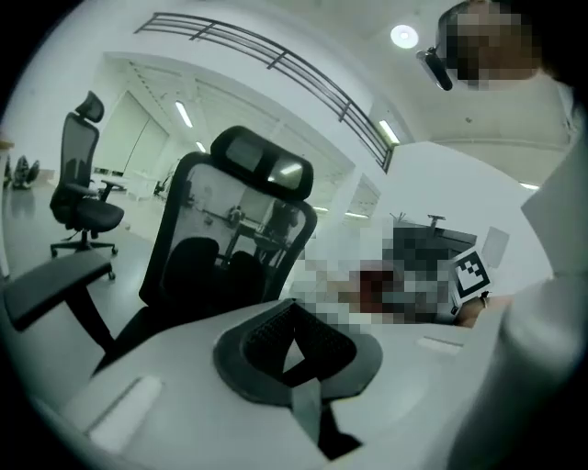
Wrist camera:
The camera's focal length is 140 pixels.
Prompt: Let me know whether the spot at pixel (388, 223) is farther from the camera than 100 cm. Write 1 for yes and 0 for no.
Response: 1

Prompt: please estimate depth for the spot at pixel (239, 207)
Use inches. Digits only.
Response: 16.7

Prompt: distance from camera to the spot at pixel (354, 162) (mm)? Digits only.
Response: 2126

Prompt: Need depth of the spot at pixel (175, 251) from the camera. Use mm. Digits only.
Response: 331

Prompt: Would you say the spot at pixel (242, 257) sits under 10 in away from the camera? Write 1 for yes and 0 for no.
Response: 0

